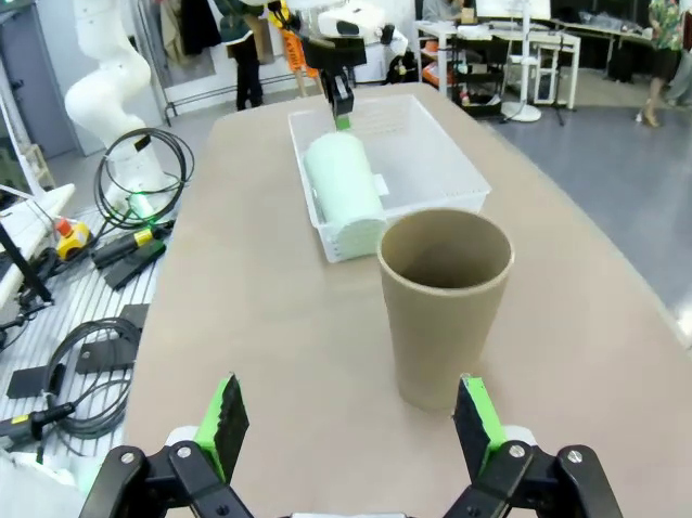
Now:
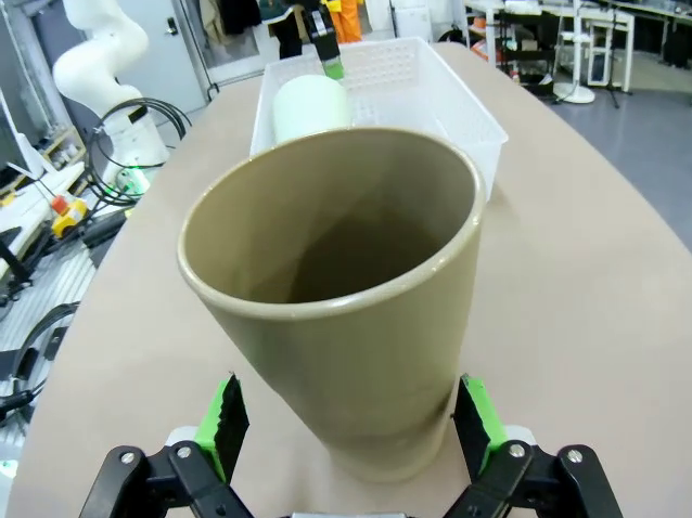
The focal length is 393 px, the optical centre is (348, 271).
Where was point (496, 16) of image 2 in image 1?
[448, 41]
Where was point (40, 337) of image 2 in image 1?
[67, 353]
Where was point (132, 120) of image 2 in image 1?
[138, 149]
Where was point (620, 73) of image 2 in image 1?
[566, 91]
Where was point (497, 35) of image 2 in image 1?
[449, 58]
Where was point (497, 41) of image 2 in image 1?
[448, 64]
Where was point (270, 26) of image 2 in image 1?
[229, 47]
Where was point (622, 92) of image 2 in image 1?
[567, 110]
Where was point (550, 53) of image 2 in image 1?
[499, 75]
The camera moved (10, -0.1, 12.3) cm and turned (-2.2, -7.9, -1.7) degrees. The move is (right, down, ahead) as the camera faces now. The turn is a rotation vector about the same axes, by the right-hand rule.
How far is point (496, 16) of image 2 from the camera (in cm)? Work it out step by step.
In image 1: (448, 41)
Lens distortion: too large to triangulate
Depth by eye ≈ 222.8 cm
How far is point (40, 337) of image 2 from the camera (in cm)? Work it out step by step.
In image 1: (67, 353)
Lens distortion: too large to triangulate
Depth by eye ≈ 53.5 cm
